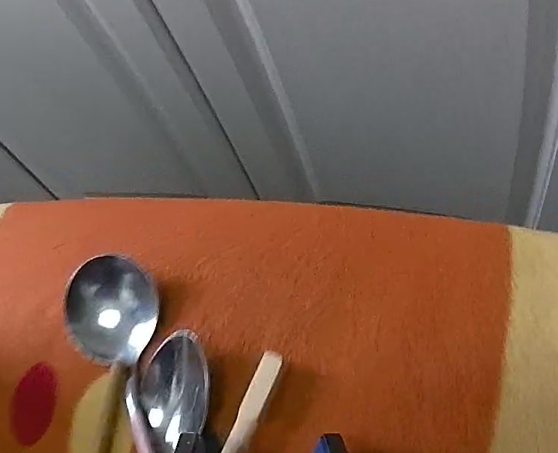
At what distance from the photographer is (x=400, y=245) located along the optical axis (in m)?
0.16

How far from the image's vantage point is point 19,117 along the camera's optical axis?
0.65 m

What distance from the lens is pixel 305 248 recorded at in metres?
0.17

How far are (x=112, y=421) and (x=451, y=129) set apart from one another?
16.75 inches

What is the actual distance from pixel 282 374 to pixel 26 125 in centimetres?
69.8

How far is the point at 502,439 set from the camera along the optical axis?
110 mm

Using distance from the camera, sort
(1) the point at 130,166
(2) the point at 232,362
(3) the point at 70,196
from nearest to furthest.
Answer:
(2) the point at 232,362 → (1) the point at 130,166 → (3) the point at 70,196

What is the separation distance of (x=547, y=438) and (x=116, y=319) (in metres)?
0.15

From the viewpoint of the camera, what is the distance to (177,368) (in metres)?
0.14

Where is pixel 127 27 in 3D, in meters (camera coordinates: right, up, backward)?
(-0.155, 0.224, -0.452)

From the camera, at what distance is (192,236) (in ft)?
0.61

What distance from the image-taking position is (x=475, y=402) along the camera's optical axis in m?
0.12

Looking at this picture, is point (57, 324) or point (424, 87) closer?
point (57, 324)

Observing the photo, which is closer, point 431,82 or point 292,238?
point 292,238

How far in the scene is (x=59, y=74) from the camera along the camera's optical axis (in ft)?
1.77

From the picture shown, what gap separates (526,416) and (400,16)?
348mm

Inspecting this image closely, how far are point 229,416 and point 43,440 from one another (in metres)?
0.08

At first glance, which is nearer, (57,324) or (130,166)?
(57,324)

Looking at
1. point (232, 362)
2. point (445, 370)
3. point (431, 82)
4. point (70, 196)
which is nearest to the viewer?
point (445, 370)

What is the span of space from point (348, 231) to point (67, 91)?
1.785 feet

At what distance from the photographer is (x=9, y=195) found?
30.08 inches

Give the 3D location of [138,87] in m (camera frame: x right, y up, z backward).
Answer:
(-0.167, 0.177, -0.537)

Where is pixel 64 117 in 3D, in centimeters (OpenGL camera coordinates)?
(-30.9, 17.5, -62.3)
